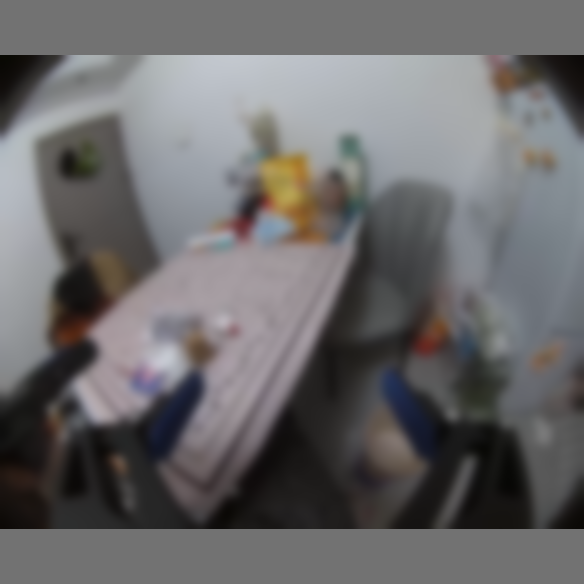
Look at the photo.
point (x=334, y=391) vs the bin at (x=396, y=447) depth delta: 37.1cm
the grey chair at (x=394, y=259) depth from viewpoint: 90.3cm
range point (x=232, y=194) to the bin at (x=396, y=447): 150.6cm
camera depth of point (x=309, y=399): 103.7cm
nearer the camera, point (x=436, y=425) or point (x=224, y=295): point (x=436, y=425)
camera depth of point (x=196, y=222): 146.3cm
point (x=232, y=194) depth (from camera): 121.5cm
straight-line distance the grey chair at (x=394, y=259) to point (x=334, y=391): 66.0cm
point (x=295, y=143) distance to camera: 88.9cm
